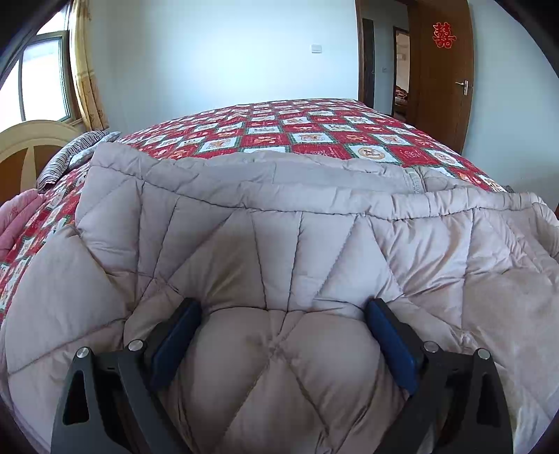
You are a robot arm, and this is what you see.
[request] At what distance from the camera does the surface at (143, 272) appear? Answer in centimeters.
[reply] 12.5 centimeters
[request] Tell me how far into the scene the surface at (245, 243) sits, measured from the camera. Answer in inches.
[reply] 4.9 inches
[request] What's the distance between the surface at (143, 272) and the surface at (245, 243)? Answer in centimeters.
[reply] 7.8 centimeters
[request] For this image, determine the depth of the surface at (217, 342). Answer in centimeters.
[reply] 9.3 centimeters
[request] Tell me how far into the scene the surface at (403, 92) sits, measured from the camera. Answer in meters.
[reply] 1.919 meters
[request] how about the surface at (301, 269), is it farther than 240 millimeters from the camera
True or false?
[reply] false
